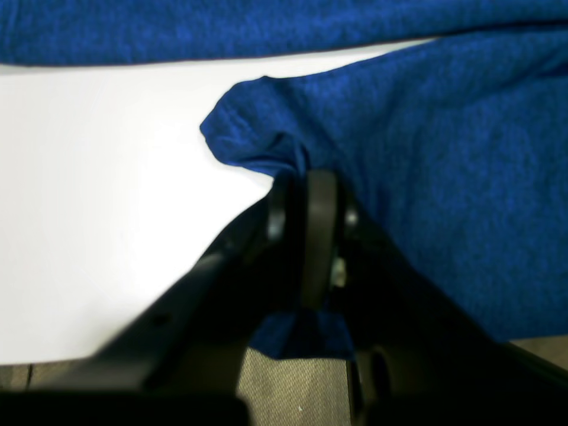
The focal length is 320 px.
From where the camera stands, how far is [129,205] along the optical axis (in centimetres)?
11.7

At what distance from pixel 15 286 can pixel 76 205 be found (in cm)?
3.5

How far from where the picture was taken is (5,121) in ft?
0.38

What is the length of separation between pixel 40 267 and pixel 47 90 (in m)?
0.06

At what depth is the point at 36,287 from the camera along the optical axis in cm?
11.8

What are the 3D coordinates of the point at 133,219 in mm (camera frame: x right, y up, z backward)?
(-52, -2, -117)

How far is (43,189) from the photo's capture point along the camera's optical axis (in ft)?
0.38

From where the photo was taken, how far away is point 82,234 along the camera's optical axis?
11.7cm

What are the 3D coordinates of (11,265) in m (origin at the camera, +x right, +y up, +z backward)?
(-0.093, -0.018, -0.117)

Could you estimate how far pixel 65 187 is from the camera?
117 millimetres

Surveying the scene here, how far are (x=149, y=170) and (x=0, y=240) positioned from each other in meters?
0.06

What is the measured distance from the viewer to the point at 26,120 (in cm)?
11.5

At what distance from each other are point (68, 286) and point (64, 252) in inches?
0.47

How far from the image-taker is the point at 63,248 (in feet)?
0.39

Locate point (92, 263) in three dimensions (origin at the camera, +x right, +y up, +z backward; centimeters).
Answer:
(-6.6, -1.8, -11.8)

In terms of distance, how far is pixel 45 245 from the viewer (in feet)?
0.39
